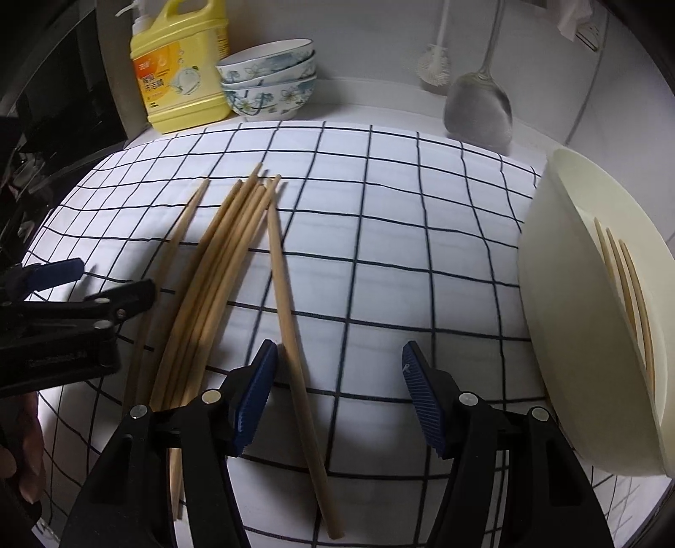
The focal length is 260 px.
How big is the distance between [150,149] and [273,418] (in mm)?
329

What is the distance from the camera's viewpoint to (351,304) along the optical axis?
0.457ft

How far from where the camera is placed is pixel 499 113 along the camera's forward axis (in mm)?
211

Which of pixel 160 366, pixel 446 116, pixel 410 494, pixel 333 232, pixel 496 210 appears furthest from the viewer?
pixel 446 116

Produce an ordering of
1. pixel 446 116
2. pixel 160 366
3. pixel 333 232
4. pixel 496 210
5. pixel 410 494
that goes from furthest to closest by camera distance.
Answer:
1. pixel 446 116
2. pixel 496 210
3. pixel 333 232
4. pixel 160 366
5. pixel 410 494

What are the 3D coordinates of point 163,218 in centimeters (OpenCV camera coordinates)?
(-14.4, -5.6, 17.2)

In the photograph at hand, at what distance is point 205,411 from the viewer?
0.066m

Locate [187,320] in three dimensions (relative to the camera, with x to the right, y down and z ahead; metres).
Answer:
(-0.085, 0.019, 0.127)

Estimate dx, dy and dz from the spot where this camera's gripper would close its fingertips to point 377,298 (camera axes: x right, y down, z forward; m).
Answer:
(0.020, -0.030, 0.012)

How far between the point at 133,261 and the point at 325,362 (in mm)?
160

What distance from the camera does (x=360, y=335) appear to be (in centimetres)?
13.0

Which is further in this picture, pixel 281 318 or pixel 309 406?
pixel 281 318

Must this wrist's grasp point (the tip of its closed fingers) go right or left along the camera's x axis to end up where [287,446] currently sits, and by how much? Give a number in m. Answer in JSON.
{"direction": "left", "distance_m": 0.024}

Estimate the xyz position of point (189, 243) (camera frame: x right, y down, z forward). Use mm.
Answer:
(-104, -30, 158)

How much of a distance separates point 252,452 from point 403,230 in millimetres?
159

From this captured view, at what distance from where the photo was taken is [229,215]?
167 millimetres

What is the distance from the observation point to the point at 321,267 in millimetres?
151

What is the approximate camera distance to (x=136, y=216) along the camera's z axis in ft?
0.573

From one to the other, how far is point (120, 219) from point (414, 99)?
0.389 m

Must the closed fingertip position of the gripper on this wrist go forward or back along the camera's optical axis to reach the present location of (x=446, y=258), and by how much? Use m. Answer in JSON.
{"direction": "forward", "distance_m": 0.029}

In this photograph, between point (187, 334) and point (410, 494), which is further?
point (187, 334)

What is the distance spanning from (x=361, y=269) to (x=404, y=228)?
4.7cm

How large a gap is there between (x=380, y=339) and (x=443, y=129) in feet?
1.003

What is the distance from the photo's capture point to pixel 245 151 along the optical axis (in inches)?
8.43

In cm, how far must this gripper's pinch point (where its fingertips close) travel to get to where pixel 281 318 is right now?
3.7

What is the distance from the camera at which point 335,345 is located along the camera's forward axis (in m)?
0.127
